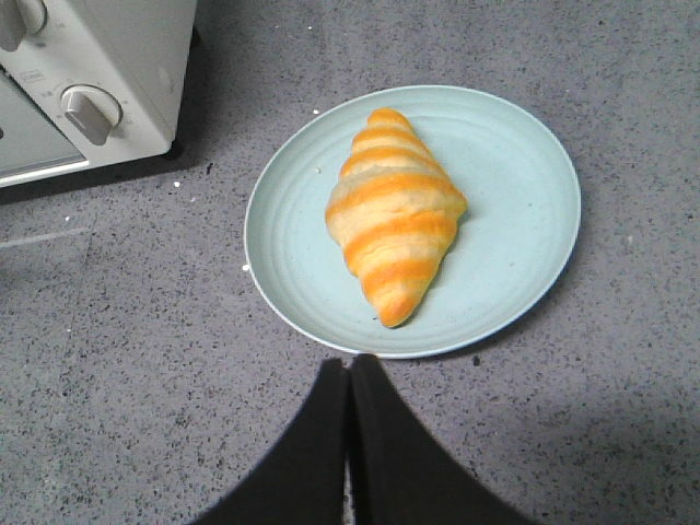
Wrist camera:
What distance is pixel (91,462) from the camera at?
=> Roughly 0.304 m
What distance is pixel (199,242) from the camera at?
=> Roughly 0.380 m
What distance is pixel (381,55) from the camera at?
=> Roughly 0.456 m
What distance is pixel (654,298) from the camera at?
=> Roughly 0.289 m
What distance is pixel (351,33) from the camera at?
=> Roughly 0.480 m
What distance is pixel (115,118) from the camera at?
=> Roughly 0.356 m
